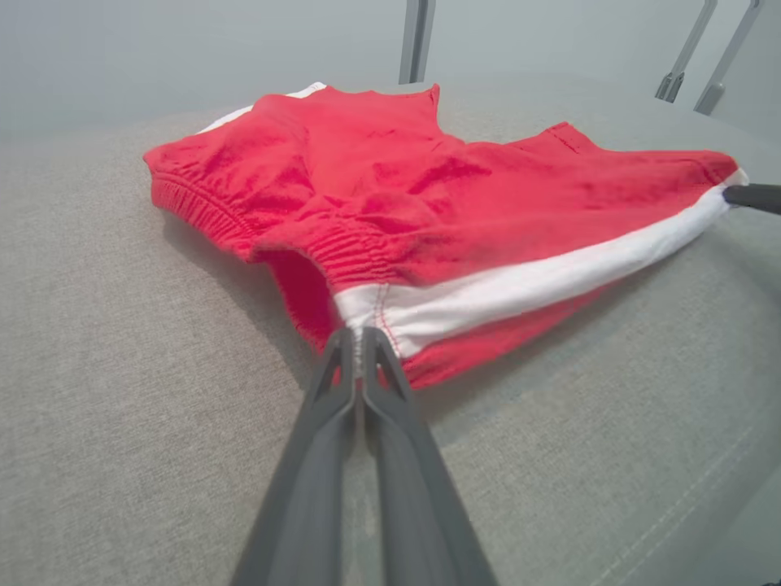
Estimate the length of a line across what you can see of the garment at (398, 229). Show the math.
True size ≈ 24.0 cm
Edge pixels: (150, 170), (614, 281)
Apparent size = sqrt((614 - 150)^2 + (281 - 170)^2) = 477 px
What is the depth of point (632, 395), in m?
0.183
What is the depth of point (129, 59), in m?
0.545
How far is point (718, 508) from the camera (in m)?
0.160
